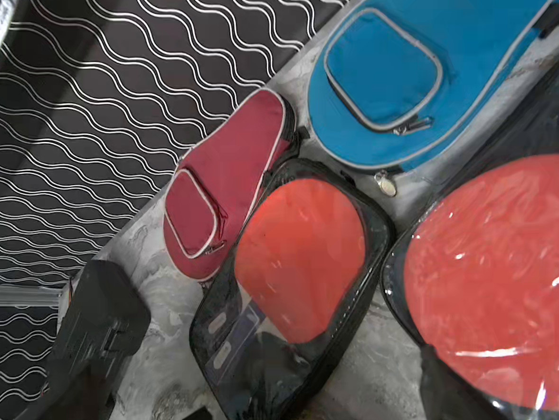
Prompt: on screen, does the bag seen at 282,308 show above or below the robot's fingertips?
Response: above

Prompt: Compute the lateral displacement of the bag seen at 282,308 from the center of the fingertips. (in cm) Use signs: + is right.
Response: 1.2

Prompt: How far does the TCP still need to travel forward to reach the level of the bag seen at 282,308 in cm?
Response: 20.7

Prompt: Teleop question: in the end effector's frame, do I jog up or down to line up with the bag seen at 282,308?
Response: down

